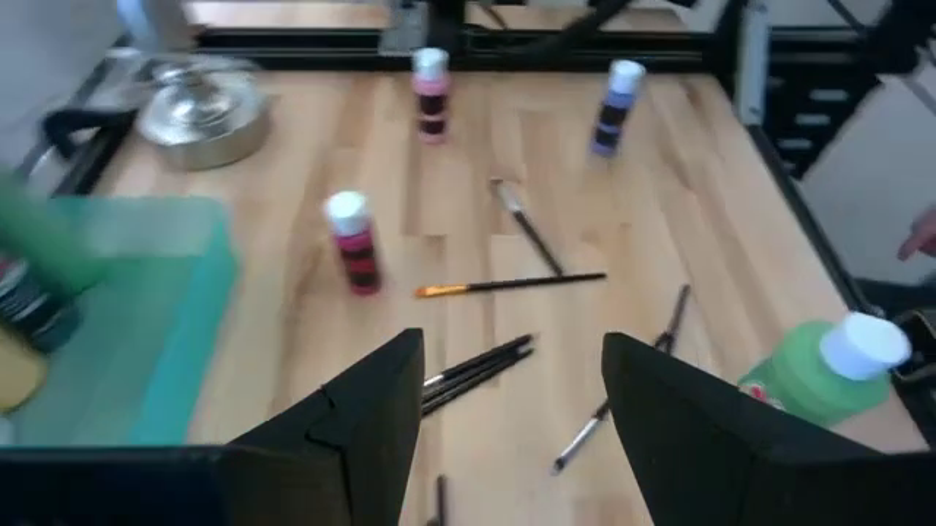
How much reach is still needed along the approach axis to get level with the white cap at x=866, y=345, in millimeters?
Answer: 94 mm
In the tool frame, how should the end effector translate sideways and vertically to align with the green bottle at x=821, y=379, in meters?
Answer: 0.163 m right, 0.076 m down
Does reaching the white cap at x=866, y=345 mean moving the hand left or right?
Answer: right
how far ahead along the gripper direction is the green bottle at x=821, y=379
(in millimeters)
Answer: 104 mm
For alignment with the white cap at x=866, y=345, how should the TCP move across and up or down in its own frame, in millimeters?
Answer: 171 mm right, 52 mm down
